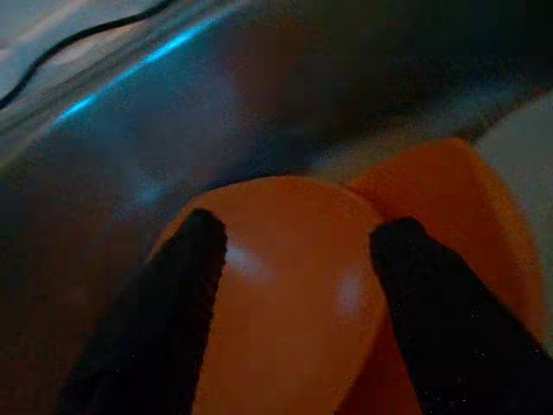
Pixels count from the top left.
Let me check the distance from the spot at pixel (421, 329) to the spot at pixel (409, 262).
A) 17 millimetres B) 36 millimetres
A) 17 millimetres

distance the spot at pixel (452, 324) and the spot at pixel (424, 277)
13 millimetres.

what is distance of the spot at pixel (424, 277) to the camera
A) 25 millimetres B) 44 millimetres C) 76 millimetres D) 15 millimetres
C) 76 millimetres

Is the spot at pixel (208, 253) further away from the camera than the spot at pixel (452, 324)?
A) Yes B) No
A) Yes

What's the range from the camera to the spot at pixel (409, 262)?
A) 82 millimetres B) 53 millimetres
A) 82 millimetres

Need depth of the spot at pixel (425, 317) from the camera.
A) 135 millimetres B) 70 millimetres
B) 70 millimetres

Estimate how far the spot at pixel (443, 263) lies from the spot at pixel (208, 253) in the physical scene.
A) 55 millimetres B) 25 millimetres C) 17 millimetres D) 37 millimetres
A) 55 millimetres

